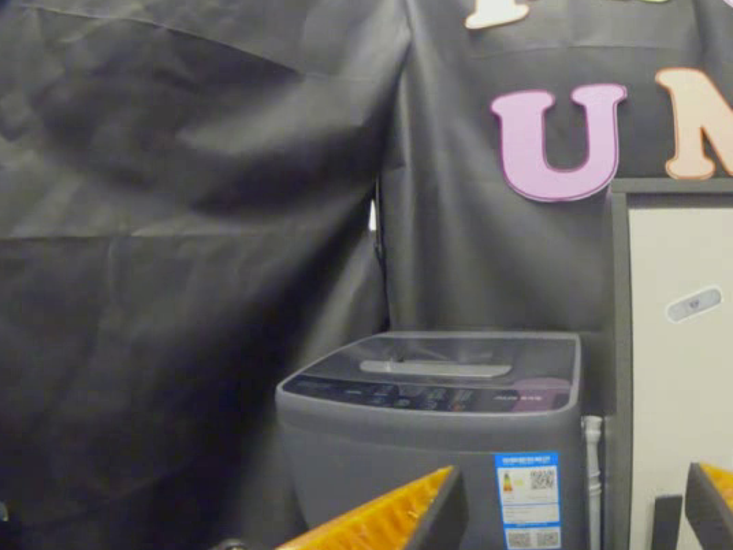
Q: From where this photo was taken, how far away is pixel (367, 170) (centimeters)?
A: 91.2 cm.
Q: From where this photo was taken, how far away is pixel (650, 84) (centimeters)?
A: 72.8 cm.
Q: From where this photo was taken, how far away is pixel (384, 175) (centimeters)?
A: 93.4 cm.
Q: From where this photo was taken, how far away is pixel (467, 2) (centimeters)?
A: 91.3 cm.
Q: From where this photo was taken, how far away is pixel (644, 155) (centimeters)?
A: 73.8 cm.
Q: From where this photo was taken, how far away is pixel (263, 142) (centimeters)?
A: 72.8 cm.
